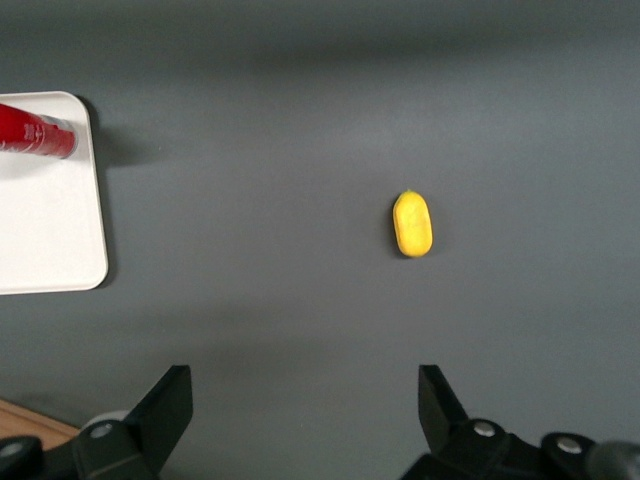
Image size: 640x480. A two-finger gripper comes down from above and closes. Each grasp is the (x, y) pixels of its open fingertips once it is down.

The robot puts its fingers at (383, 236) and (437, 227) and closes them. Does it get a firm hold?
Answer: Yes

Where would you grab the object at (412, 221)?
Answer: [[385, 228], [432, 218]]

